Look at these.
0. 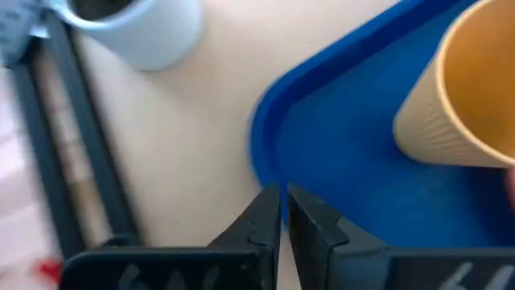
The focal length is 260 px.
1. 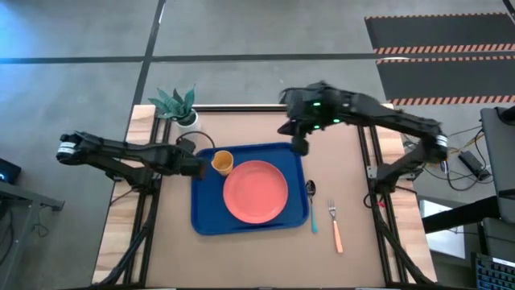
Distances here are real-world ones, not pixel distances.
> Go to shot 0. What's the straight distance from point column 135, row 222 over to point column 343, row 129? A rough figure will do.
23 cm
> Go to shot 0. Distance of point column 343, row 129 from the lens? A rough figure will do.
25 cm
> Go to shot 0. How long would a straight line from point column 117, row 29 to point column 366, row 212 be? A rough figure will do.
28 cm
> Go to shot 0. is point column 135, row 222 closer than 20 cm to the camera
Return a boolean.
False
